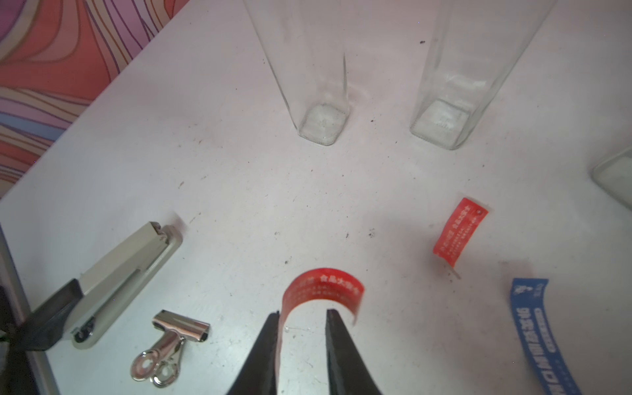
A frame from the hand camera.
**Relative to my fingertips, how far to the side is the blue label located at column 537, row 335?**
right 16.7 centimetres

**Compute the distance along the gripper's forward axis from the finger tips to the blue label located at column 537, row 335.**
4.0 centimetres

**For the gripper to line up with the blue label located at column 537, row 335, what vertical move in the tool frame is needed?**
down 6.6 centimetres

